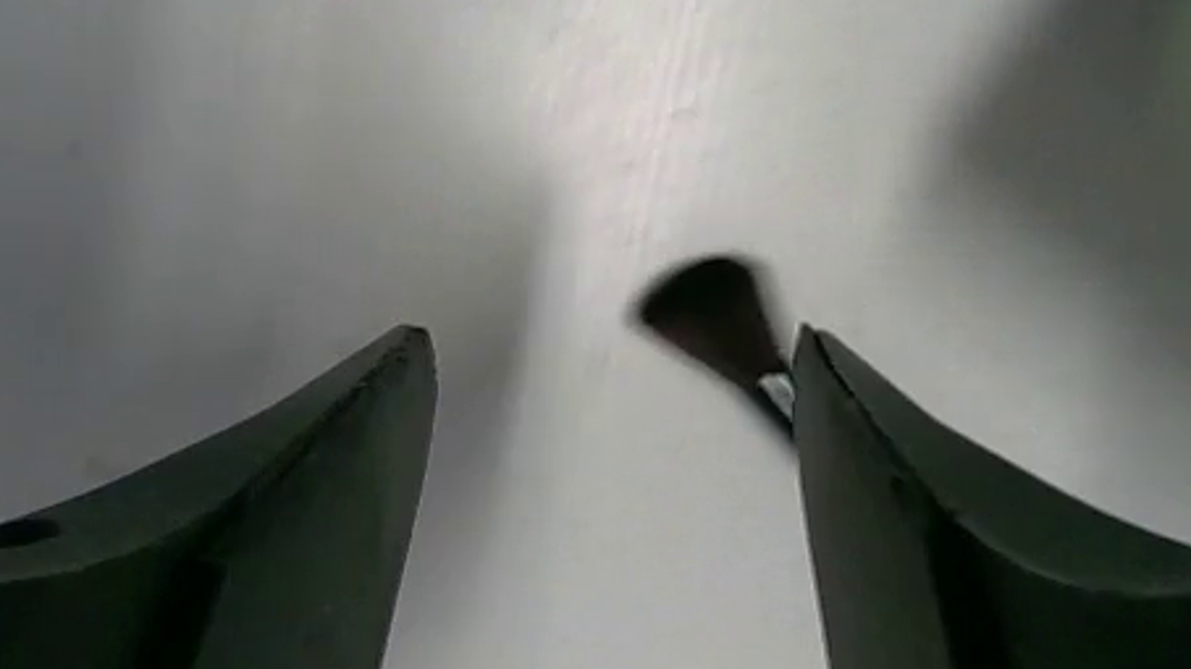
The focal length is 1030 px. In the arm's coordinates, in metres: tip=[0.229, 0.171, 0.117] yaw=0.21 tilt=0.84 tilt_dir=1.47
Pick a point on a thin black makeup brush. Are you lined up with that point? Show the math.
Thin black makeup brush: pixel (706, 308)
Where the gripper would land if lowered straight down: (493, 268)
Gap right in the image ≈ 0.052 m
Gap up in the image ≈ -0.011 m
Image right, in the arm's axes = (cos(yaw), sin(yaw)) = (cos(0.21), sin(0.21)) = (0.978, 0.208)
Image up, in the arm's axes = (-sin(yaw), cos(yaw)) = (-0.208, 0.978)
Move = gap right · image right + gap up · image up = 0.052 · (0.978, 0.208) + (-0.011) · (-0.208, 0.978) = (0.053, 0.000) m
Target = tip + move = (0.229, 0.171) + (0.053, 0.000) = (0.282, 0.171) m
Length of the move = √(0.053² + 0.000²) = 0.053 m
Lined up (within 0.02 m)? 0.053 ≥ 0.02, so no
